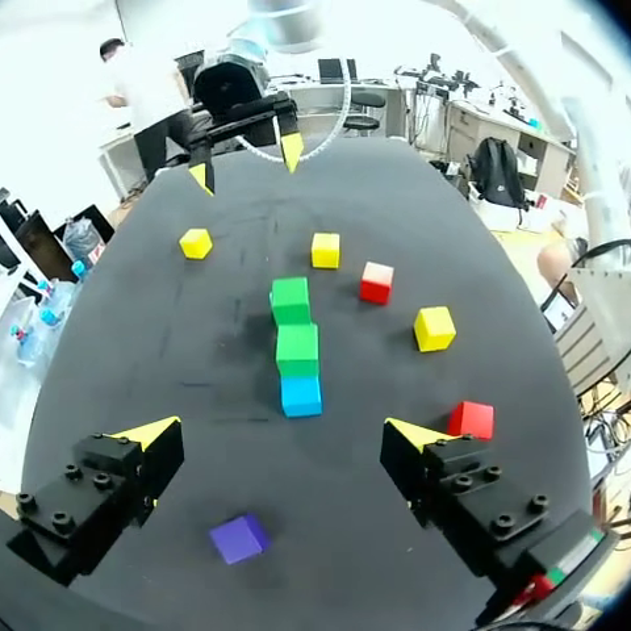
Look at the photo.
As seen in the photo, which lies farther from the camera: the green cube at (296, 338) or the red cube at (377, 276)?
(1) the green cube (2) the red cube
2
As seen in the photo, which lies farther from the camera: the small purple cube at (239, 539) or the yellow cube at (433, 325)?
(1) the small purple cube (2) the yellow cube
2
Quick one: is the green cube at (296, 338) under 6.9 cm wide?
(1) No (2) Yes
2
